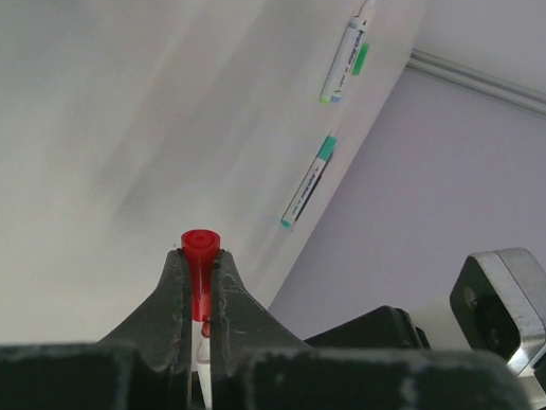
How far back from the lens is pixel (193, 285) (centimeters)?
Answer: 11.0 centimeters
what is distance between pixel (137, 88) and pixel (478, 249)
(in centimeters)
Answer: 77.4 centimeters
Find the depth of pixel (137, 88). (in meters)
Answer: 0.185 meters
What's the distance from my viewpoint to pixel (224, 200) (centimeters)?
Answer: 34.6 centimeters
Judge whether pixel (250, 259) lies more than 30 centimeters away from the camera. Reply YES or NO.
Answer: YES
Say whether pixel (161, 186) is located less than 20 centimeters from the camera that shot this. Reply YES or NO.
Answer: NO
